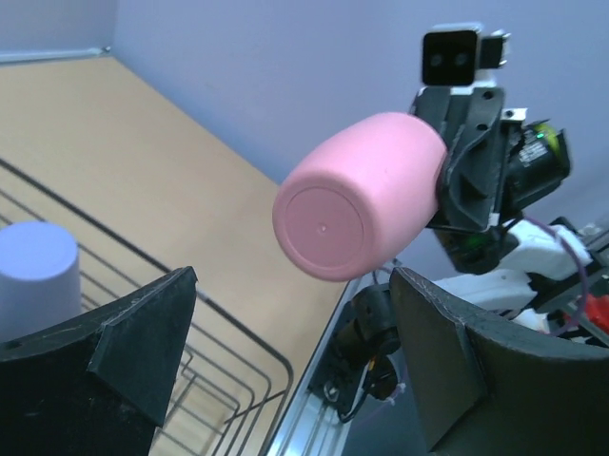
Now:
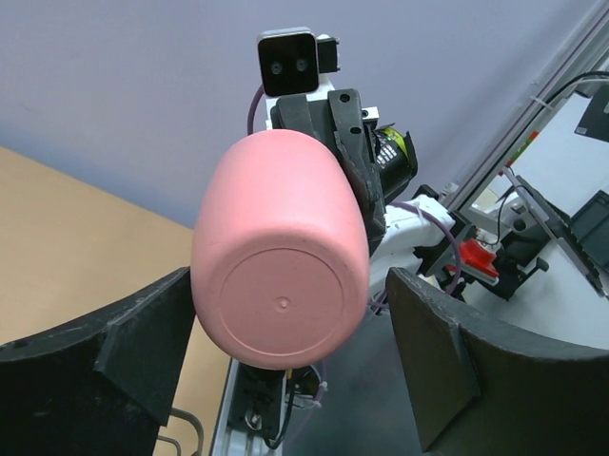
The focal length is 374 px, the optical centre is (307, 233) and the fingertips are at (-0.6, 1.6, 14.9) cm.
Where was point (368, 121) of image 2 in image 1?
[510, 122]
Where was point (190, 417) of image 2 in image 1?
[284, 361]
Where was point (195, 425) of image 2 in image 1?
[287, 368]
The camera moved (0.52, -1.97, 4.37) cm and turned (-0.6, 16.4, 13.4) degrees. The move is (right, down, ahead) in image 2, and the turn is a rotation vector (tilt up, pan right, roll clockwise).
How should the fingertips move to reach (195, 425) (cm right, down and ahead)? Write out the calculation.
Same point in image 1: (287, 368)
Lens distortion: small
With the camera's turn undone = (287, 368) rotated by (0.6, -16.4, -13.4) degrees = (210, 383)
Parallax in y = 383 − 425 = -42 px
Pixels from centre = 383 − 233 = 150 px
Depth = (focal length × move down − pixels from centre × move ahead) / parallax = (374 × (-1.97) − 150 × 4.37) / (-42) = (-736.78 − 655.5) / (-42) = -1392.28 / (-42) = 33.1 cm
Right of the camera ≈ -10.0 cm
Down from the camera ≈ 17.2 cm
Offset = (right, down, depth) − fingertips = (-10.0, 17.2, 33.1) − (-0.6, 1.6, 14.9) = (-9.4, 15.6, 18.2) cm
Between the fingers? no
